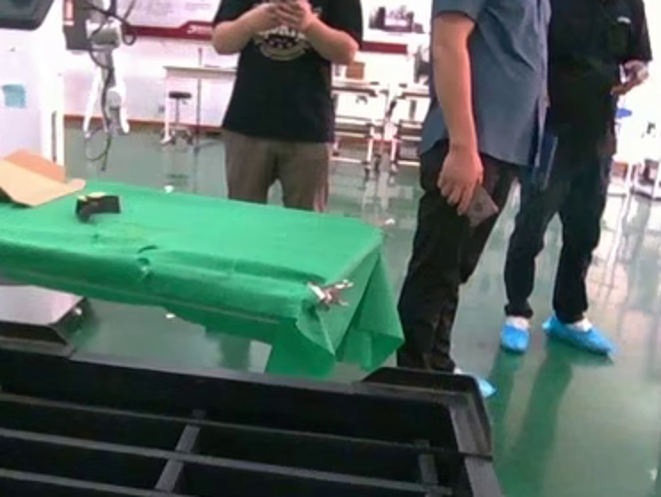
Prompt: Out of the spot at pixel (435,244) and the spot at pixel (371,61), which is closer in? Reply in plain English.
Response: The spot at pixel (435,244), it seems.

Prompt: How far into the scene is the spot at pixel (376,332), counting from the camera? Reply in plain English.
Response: I'd say 1.59m.

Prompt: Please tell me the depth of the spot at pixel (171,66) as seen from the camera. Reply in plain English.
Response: 6.92m, roughly.

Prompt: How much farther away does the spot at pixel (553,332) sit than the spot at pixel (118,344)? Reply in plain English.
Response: Just about 0.53m.

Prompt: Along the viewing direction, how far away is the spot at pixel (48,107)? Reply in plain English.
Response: I'd say 2.32m.

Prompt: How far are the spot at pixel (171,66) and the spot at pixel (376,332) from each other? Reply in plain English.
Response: Approximately 5.93m.

